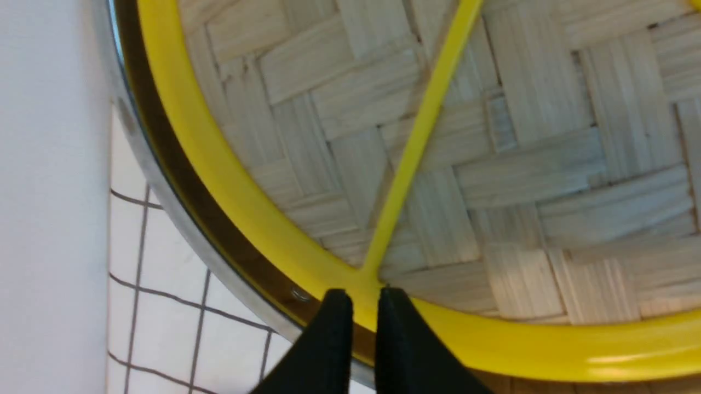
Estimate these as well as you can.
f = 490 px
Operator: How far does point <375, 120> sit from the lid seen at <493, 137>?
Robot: 1.2 inches
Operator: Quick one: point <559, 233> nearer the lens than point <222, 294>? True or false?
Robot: true
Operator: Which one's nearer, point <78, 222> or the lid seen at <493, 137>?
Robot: the lid seen at <493, 137>
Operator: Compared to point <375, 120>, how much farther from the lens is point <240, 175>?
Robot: 0.9 inches
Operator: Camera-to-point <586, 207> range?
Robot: 4.3 inches
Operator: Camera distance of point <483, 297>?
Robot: 5.0 inches
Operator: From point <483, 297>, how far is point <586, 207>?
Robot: 1.3 inches
